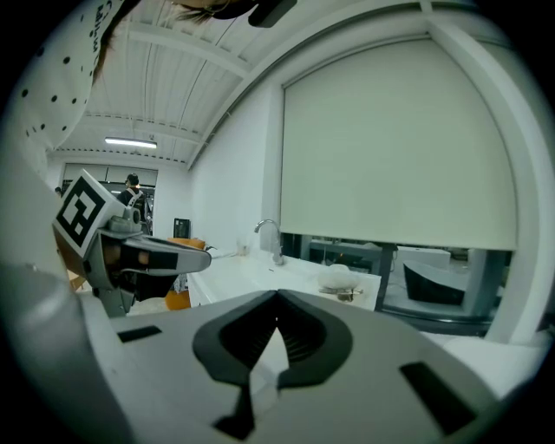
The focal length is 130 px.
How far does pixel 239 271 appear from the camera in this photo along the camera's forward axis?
766 mm

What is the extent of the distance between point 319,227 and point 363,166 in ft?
1.49

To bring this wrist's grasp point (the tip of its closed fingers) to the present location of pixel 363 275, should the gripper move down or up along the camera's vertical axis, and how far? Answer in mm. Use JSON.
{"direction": "down", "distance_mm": 175}

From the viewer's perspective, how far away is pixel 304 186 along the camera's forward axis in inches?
35.71

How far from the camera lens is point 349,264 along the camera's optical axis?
1190 mm

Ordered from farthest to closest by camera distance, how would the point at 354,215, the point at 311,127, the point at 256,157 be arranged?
the point at 256,157 → the point at 311,127 → the point at 354,215

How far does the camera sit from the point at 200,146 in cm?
235.5

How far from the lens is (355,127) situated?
639 mm

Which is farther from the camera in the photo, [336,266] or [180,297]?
[180,297]

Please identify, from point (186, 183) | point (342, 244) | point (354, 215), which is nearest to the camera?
point (354, 215)

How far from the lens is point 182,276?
3.141ft

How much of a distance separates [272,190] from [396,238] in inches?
34.90

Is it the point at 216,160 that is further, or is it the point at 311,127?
the point at 216,160

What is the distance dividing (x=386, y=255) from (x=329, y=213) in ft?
1.34

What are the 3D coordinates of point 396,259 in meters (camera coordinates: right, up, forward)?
(1.537, -0.498, 1.335)

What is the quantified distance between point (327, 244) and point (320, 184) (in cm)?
79.3

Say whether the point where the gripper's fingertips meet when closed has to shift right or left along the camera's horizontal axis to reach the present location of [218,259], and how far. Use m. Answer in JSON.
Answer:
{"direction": "left", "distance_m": 0.401}

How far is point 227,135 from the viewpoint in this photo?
154.3 cm

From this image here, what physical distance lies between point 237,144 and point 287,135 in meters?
0.63

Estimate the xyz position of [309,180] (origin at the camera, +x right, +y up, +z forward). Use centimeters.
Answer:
(20.7, 28.9, 88.0)

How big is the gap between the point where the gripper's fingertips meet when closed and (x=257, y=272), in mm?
679

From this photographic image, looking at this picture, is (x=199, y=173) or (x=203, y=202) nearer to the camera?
(x=203, y=202)

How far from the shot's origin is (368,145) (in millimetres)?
599

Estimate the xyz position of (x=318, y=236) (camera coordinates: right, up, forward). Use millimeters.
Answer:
(255, -95, 829)

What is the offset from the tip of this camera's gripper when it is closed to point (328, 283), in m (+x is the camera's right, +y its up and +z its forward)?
(0.188, -0.177, 0.338)

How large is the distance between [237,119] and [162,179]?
3.12 metres

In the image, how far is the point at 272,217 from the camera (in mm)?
1041
